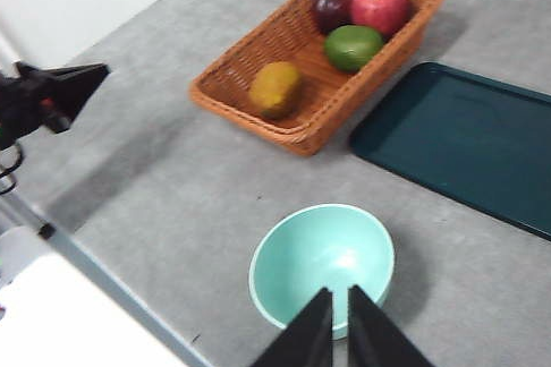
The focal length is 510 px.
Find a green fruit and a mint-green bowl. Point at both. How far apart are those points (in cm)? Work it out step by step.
Green fruit: at (349, 45), depth ≈ 59.2 cm
Mint-green bowl: at (332, 245), depth ≈ 46.4 cm
Difference across the image ≈ 21.6 cm
Depth difference = 59.2 − 46.4 = 12.8 cm
Distance = √(difference across the image² + depth difference²) = √(21.6² + 12.8²) = 25.1 cm
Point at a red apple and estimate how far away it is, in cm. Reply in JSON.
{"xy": [380, 3], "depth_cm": 60.2}
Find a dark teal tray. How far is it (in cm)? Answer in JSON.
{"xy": [544, 162], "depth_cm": 49.3}
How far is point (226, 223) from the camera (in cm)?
53.5
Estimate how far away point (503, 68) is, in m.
0.59
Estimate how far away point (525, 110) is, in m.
0.54
